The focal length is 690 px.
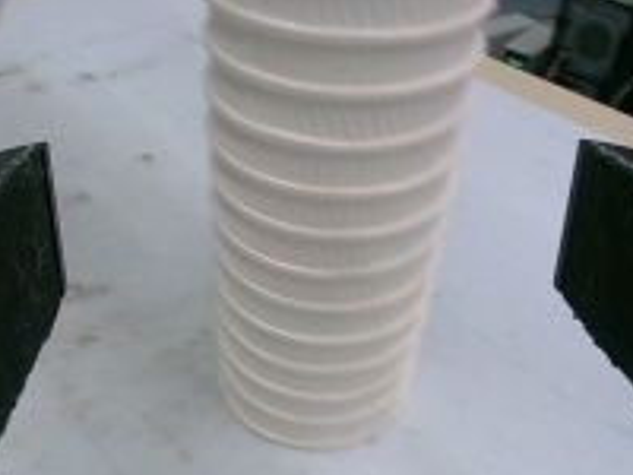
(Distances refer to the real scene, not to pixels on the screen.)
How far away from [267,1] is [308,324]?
0.100 metres

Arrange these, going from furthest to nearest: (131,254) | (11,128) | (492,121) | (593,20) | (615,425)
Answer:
(593,20) → (492,121) → (11,128) → (131,254) → (615,425)

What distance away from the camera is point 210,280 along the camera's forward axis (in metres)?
0.325

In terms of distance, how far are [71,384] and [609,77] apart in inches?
60.71

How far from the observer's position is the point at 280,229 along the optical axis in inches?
7.85

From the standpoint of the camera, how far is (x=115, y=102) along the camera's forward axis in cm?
45.2

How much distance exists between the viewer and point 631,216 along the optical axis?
10.0 centimetres

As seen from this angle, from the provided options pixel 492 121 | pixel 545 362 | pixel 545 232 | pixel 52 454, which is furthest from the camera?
pixel 492 121

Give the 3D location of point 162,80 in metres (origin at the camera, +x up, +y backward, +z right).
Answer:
(0.113, -0.483, -0.111)

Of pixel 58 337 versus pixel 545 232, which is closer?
pixel 58 337

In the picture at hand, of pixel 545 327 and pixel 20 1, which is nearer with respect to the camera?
pixel 545 327

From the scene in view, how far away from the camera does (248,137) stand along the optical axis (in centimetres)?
18.9

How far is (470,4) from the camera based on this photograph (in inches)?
6.83

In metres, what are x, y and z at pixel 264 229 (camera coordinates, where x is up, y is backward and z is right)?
(0.002, -0.204, -0.016)

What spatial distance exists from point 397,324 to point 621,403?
4.59 inches

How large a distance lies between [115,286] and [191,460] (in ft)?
0.331

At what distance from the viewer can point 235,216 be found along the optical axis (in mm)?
210

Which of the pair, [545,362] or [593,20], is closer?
[545,362]

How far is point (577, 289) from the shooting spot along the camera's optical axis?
0.116 m

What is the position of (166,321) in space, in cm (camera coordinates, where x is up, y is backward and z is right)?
(-3.7, -30.2, -6.7)

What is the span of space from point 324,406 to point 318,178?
0.093m

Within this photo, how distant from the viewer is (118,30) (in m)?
0.549

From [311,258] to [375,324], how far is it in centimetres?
3.5
